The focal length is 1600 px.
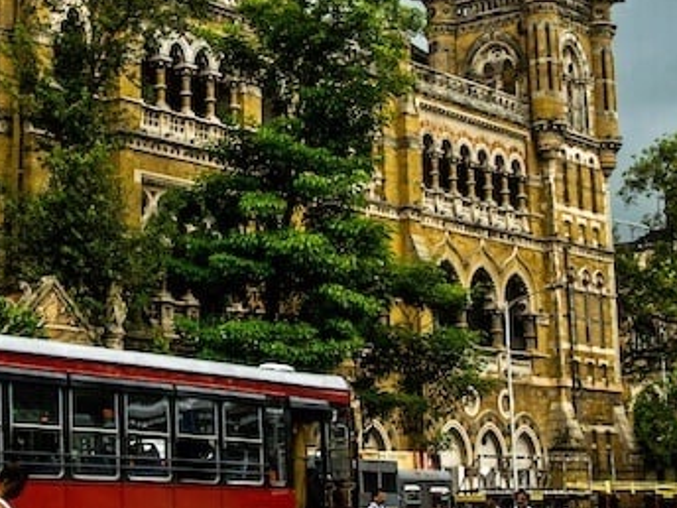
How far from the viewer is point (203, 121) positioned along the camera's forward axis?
3987 centimetres

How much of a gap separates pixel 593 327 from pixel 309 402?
35.0 meters

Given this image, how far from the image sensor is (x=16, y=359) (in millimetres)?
15809

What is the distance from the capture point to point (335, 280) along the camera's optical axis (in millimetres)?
32115

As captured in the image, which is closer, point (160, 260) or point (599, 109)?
point (160, 260)

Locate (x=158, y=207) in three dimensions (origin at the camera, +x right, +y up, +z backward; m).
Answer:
(-3.80, 0.97, -33.63)

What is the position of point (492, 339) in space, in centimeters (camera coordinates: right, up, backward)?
(474, -263, -5033)

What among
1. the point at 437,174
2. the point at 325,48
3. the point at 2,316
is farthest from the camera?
the point at 437,174

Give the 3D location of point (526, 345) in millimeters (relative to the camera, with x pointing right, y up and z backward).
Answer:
(5923, -2881, -51742)

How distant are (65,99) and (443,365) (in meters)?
10.5

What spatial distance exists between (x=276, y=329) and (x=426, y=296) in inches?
175

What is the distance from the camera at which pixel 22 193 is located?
111 ft

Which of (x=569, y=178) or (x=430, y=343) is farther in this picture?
(x=569, y=178)

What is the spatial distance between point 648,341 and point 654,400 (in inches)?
345

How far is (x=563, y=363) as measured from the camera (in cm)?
5197

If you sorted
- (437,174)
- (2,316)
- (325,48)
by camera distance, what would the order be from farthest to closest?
(437,174), (325,48), (2,316)

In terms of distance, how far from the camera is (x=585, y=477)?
166ft

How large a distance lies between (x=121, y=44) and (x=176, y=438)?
14469 millimetres

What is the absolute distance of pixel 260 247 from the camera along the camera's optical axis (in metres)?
31.5

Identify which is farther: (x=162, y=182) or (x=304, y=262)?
(x=162, y=182)

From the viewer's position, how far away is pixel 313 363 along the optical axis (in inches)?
1219

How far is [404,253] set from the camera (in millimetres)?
46419

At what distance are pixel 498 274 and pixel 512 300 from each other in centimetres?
176
